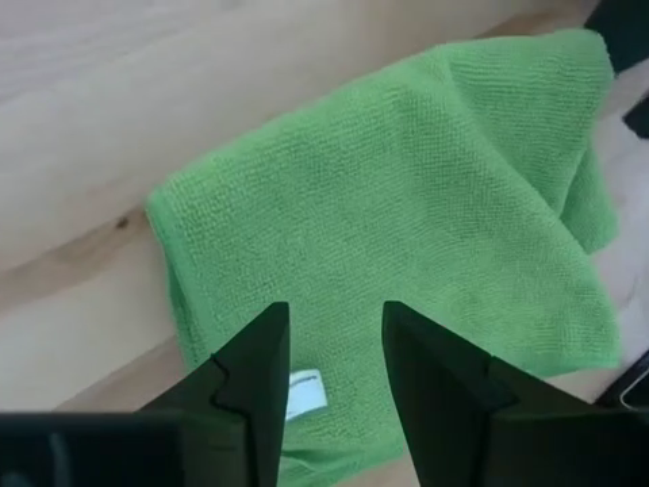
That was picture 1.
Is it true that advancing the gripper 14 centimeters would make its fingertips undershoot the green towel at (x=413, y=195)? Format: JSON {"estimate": false}
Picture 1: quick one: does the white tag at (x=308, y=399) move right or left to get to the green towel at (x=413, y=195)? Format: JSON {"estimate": "right"}
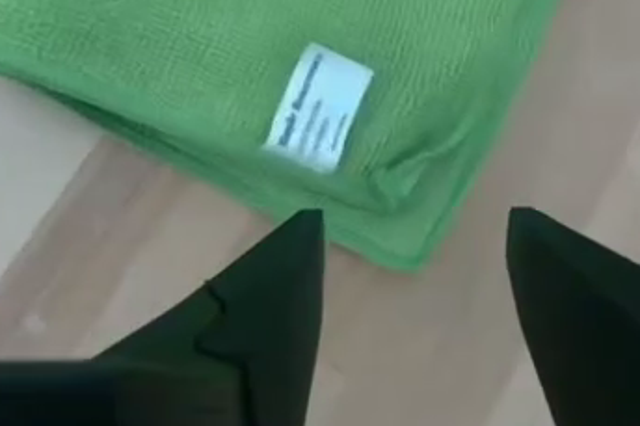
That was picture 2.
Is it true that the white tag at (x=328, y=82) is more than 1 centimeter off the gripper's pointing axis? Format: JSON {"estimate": true}
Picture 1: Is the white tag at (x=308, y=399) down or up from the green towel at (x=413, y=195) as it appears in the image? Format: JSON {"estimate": "down"}
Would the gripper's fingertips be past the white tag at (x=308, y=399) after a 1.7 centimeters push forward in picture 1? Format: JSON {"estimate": false}
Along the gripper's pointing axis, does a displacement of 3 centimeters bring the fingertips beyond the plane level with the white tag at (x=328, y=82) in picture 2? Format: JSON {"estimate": false}
